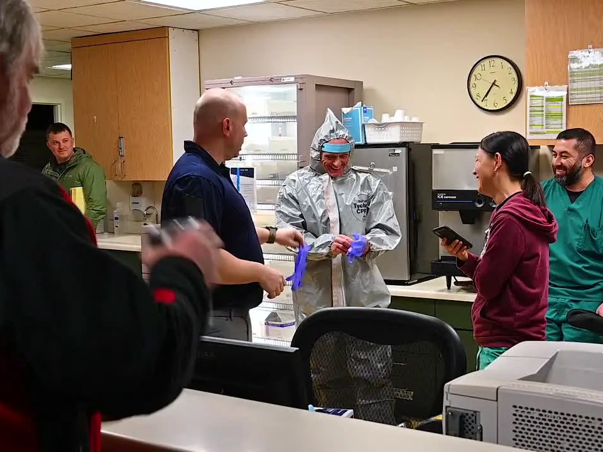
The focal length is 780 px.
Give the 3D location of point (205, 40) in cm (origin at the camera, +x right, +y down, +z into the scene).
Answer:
(-75, -145, 609)

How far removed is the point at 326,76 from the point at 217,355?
4057 millimetres

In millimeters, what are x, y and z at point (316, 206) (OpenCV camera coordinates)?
(77, -100, 4066)

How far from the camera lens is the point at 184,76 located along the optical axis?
6.02 metres

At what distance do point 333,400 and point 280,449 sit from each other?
0.77 metres

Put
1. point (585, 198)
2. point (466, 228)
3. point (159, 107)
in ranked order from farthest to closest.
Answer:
point (159, 107), point (466, 228), point (585, 198)

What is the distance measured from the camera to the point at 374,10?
17.0ft

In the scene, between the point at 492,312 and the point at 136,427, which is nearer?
the point at 136,427

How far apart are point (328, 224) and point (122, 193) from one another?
10.2ft

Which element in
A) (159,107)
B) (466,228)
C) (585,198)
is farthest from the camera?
(159,107)

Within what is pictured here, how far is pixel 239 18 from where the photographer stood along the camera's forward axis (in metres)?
5.51

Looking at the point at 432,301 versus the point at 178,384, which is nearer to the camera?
the point at 178,384

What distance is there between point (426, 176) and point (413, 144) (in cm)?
21

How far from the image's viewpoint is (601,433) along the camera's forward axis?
1.19 metres

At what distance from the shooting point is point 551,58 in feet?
13.5

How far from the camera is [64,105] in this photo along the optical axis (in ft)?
29.9

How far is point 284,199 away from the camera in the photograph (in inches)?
163

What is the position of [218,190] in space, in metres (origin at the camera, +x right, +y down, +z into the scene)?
(-0.29, -0.12, 2.75)

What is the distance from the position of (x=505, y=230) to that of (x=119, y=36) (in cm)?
432

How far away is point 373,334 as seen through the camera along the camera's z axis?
2039 mm

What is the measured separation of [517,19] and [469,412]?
12.5ft

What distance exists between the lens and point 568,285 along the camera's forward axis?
12.1ft

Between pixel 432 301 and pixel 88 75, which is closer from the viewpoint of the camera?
pixel 432 301
